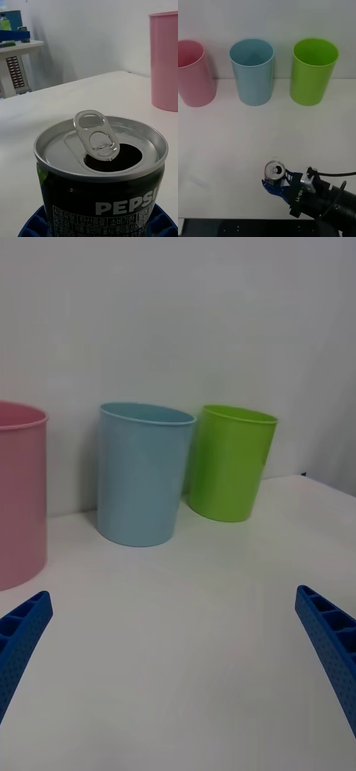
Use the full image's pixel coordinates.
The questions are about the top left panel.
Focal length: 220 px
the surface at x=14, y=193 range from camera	34.1 cm
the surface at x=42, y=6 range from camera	173.8 cm
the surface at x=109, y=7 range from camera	94.5 cm
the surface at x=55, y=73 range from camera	198.8 cm
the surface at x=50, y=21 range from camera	168.4 cm
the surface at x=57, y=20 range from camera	154.4 cm
